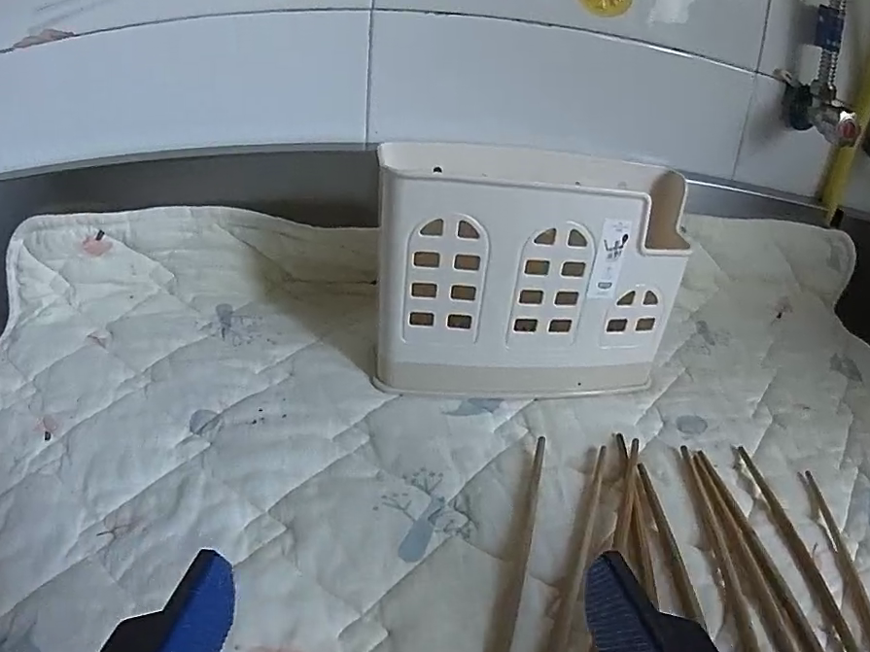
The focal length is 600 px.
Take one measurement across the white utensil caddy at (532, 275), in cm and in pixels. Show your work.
Actual size: about 15.6 cm
Opposite edges: (530, 396), (536, 150)
Apparent size = sqrt((536 - 530)^2 + (396 - 150)^2) = 246 px
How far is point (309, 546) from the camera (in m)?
0.279
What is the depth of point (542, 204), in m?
0.298
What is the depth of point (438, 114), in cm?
42.3
